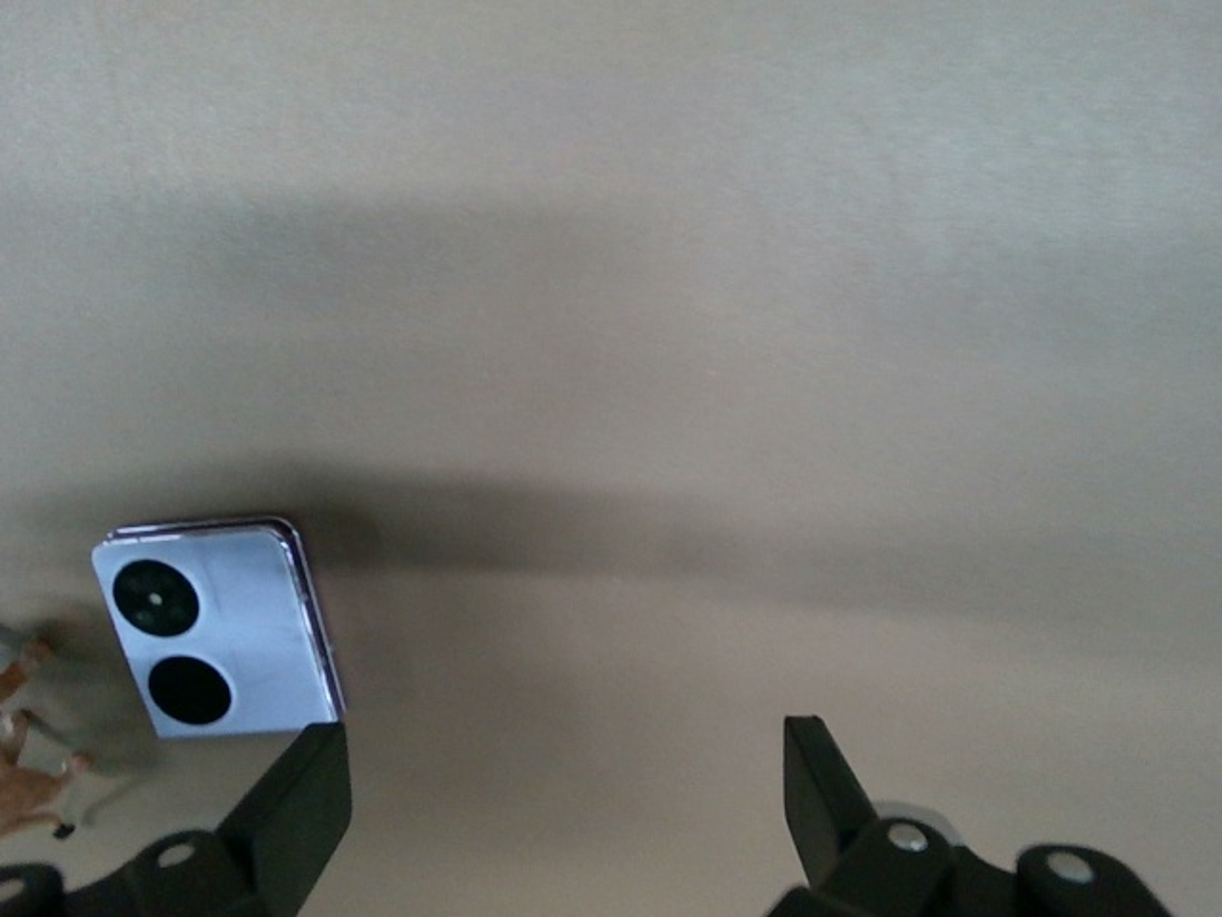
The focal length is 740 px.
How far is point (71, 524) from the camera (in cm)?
26.9
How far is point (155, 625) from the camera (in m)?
0.26
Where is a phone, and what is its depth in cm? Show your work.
Position in the image: (210, 600)
Endpoints: (122, 648), (318, 604)
Size in the image = sqrt((318 - 122)^2 + (648 - 604)^2) = 201 px
Physical size ≈ 7.4 cm
Depth = focal length * physical size / size in the image = 740 * 7.4 / 201 = 27.2 cm
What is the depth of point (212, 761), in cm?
30.4
